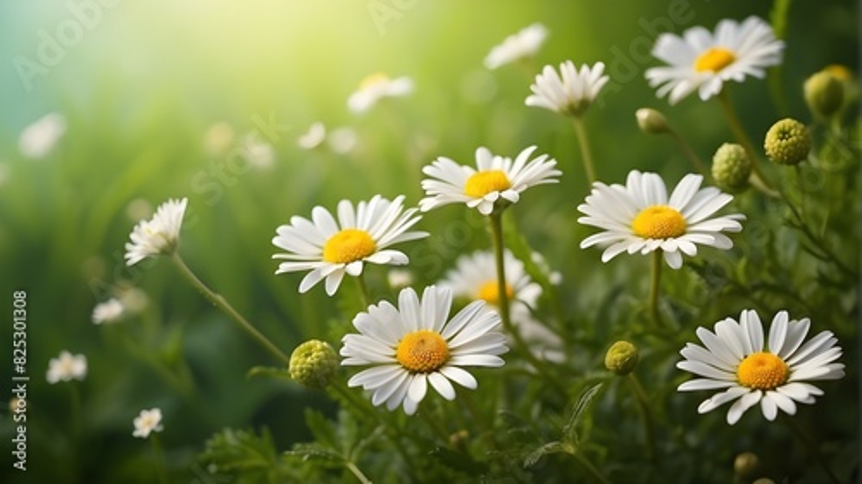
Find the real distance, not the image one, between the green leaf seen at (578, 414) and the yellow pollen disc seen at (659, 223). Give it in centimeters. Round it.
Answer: 5
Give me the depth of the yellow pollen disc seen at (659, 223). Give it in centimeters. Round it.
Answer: 43
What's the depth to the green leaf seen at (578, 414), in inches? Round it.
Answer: 16
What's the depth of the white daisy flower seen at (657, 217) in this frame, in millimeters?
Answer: 426
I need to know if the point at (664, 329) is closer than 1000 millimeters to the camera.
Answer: yes
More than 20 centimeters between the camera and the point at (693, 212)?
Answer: yes
